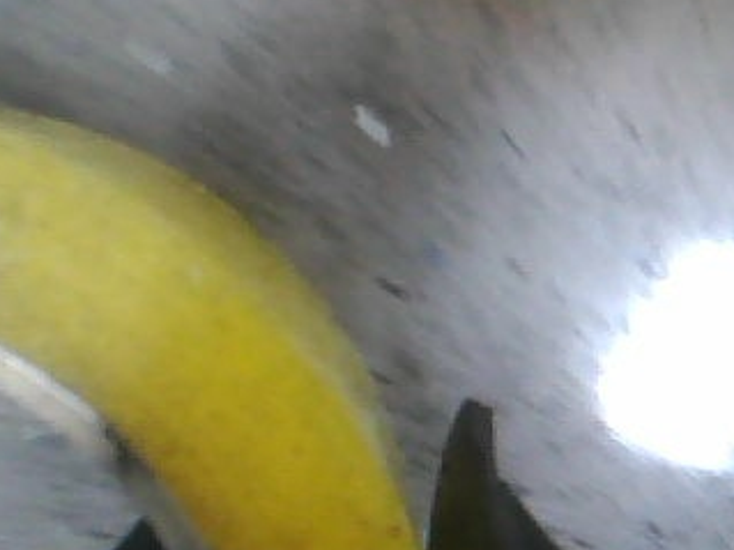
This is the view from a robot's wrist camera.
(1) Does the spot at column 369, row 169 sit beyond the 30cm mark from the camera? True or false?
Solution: False
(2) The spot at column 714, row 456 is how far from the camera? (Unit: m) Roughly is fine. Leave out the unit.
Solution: 0.17
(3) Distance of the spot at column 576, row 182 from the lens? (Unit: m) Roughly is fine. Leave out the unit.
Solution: 0.17
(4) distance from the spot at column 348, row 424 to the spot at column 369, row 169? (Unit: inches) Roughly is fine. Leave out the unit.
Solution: 3
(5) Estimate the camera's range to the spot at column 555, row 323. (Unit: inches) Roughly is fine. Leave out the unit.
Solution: 7
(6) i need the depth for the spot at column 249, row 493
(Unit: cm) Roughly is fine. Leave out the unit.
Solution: 9
